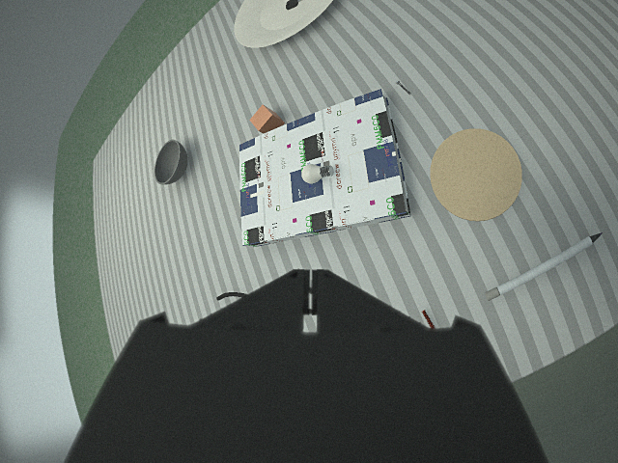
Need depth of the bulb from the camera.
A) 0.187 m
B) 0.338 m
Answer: B
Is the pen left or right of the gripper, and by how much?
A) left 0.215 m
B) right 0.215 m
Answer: B
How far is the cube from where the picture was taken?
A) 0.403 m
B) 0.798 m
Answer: A
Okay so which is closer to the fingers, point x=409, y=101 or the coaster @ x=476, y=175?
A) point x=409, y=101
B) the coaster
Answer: B
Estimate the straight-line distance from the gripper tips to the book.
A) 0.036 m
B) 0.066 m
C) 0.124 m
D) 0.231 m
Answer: D
